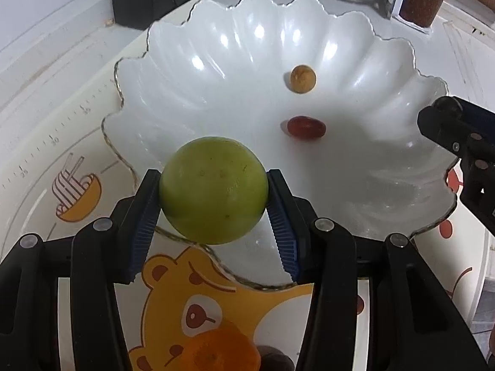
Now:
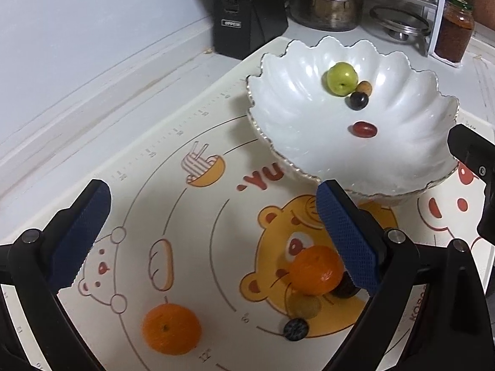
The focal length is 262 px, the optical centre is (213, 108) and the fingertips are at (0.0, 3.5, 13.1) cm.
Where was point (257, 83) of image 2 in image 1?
[136, 68]
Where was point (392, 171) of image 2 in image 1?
[352, 195]
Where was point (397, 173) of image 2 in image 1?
[360, 199]
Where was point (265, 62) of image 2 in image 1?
[154, 34]
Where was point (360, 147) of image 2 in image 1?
[300, 155]
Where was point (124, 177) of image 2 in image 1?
out of view
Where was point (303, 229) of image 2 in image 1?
[207, 291]
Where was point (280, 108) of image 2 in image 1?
[178, 99]
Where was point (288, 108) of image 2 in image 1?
[189, 98]
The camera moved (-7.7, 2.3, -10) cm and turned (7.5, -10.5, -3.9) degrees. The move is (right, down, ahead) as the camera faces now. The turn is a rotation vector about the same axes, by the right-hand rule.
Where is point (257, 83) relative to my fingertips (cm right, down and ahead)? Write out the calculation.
Match in image 1: (136, 68)
Lens distortion: small
Without the rotation = (136, 68) rotated by (-7.5, 10.5, 3.9) degrees = (188, 100)
Disparity in x = 188 - 257 = -69 px
Pixels from centre = 188 - 213 = -25 px
Depth = (focal length * move right - pixels from centre * move ahead) / disparity = (262 * (-7.7) - (-25) * (-10)) / (-69) = (-2017.4 - 250) / (-69) = -2267.4 / (-69) = 32.9 cm
Right of the camera: about 5.7 cm
Down from the camera: about -3.2 cm
From the fingertips = (right, down, depth) - fingertips = (5.7, -3.2, 32.9) - (0.0, 3.5, 13.1) = (5.7, -6.7, 19.8) cm
If I closed now, would that point be between the fingertips? no
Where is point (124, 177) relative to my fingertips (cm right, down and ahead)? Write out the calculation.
Match in image 1: out of view, so can't triangulate
Depth by eye: about 30.8 cm
Right of the camera: about -11.2 cm
Down from the camera: about 8.6 cm
From the fingertips = (right, down, depth) - fingertips = (-11.2, 8.6, 30.8) - (0.0, 3.5, 13.1) = (-11.2, 5.1, 17.7) cm
If I closed now, would that point be between the fingertips? no
